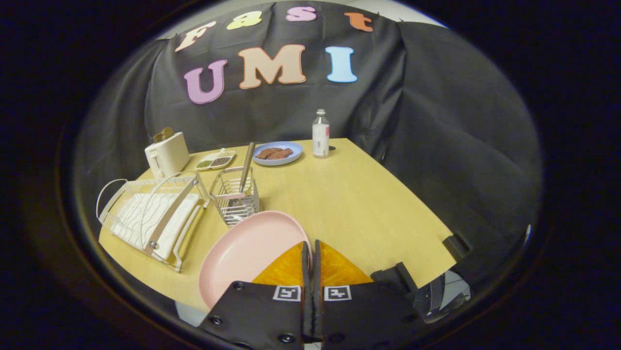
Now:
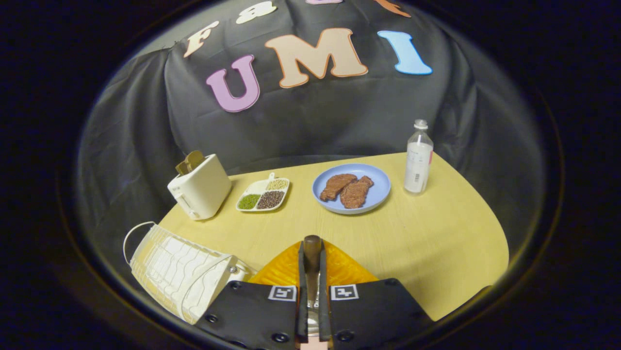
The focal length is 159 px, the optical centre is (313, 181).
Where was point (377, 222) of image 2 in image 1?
[289, 169]
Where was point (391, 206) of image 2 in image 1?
[302, 163]
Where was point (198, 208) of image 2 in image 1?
[166, 168]
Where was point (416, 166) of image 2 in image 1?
[317, 136]
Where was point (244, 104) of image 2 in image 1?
[208, 98]
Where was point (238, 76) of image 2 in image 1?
[211, 75]
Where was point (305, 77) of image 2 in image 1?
[259, 81]
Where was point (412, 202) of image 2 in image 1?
[317, 162]
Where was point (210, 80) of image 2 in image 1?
[187, 76]
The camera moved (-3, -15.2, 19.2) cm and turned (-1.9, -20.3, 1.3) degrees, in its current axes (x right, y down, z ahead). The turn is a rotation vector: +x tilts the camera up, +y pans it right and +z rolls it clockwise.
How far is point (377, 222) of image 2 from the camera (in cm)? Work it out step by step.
Match in image 1: (289, 169)
Lens distortion: too large to triangulate
Depth by eye ≈ 29.0 cm
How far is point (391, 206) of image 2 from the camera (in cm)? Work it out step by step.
Match in image 1: (302, 163)
Lens distortion: too large to triangulate
Depth by eye ≈ 31.5 cm
